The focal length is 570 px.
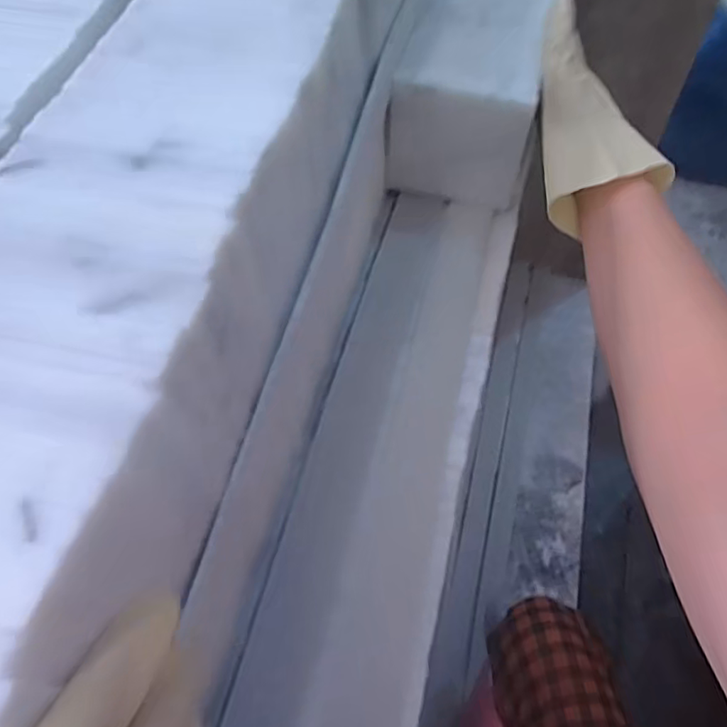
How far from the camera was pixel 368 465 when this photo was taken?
0.378 meters

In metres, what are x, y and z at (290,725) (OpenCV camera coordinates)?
(-0.036, 0.187, 0.331)

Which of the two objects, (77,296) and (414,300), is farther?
(414,300)

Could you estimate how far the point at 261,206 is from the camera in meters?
0.240

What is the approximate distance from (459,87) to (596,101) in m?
0.091

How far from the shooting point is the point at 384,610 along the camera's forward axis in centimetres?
34.8

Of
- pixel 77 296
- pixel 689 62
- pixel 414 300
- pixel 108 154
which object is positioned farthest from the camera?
pixel 689 62

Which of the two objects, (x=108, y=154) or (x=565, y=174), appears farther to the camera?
(x=565, y=174)

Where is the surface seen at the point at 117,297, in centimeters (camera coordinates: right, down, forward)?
(-8.3, -2.4, 20.5)

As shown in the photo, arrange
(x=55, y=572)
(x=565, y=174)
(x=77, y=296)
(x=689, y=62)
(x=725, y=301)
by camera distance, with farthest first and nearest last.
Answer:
(x=689, y=62)
(x=565, y=174)
(x=725, y=301)
(x=77, y=296)
(x=55, y=572)

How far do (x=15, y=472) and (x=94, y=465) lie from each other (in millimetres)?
22

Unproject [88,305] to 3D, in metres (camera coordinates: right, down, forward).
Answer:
(-0.092, -0.021, 0.205)

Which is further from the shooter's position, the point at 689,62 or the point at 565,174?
the point at 689,62

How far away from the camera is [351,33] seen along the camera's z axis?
0.962 ft

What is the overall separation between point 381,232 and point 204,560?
26.9 centimetres

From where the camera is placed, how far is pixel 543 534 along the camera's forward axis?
94.9 centimetres

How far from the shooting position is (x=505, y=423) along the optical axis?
1009 millimetres

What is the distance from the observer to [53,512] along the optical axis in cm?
18.0

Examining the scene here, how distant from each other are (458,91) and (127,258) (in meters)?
0.262

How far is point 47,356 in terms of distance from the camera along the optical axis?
0.198 metres

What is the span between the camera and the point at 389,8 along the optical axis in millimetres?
343

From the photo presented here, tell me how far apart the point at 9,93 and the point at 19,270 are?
0.096m

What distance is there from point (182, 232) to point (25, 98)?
10.8cm
